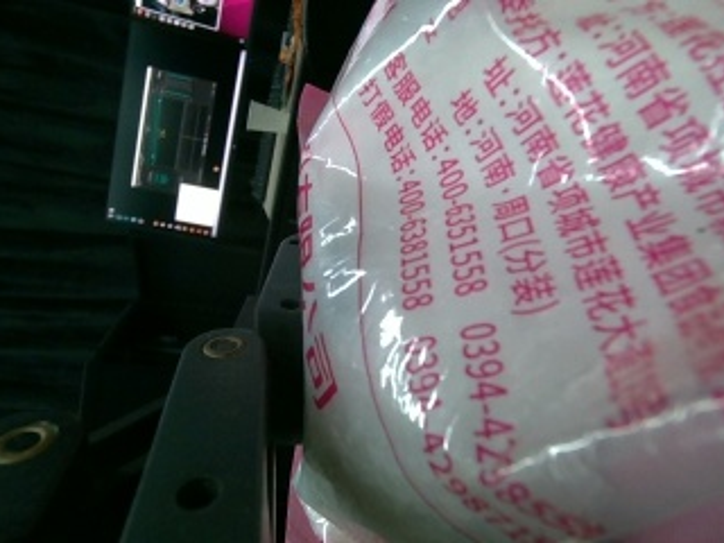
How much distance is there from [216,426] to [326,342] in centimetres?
2.3

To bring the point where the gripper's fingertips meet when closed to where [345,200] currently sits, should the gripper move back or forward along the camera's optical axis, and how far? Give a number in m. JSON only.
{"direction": "back", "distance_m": 0.023}

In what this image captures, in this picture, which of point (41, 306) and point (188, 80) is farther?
point (41, 306)

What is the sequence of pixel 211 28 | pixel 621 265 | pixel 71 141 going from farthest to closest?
pixel 71 141
pixel 211 28
pixel 621 265

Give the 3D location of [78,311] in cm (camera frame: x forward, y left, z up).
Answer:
(206.7, 119.4, -16.7)

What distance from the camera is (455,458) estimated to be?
2.51 inches

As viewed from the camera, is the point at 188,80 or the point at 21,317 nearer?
the point at 188,80

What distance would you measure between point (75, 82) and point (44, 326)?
100.2 centimetres

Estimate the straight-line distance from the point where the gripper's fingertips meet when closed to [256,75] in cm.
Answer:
177.6

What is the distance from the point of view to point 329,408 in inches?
3.10

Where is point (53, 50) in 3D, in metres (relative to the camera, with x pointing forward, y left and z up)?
(1.847, 1.163, 0.831)

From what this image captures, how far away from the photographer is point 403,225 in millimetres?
81

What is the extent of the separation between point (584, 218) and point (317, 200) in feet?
0.15

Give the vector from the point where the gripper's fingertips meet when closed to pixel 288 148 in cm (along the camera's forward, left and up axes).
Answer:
(116.8, 20.2, 32.2)

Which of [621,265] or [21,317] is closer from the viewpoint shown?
[621,265]

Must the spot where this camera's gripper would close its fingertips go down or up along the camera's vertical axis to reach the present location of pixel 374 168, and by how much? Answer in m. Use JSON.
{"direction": "up", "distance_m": 0.020}

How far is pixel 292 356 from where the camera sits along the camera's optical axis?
0.296ft

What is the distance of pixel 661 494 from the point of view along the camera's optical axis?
0.182ft

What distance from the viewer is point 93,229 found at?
201.5cm

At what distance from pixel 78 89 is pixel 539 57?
223.6 cm

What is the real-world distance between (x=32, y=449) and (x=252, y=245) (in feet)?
5.91

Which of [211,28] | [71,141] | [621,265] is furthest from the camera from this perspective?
[71,141]

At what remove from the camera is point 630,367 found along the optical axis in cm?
5.7

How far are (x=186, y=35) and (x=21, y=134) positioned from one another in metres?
0.81

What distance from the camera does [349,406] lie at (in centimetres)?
7.6

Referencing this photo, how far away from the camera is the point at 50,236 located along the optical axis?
1.99 metres

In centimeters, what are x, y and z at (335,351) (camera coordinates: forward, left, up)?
(7.9, 0.4, -1.3)
